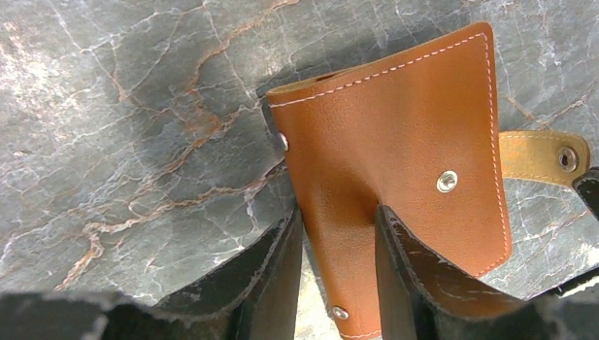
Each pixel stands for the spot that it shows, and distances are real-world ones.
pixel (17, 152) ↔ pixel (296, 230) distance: 7.9 centimeters
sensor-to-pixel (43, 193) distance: 12.5 centimeters
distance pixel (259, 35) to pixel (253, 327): 9.0 centimeters
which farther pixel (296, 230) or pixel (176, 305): pixel (296, 230)
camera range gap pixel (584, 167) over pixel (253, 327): 6.7 centimeters
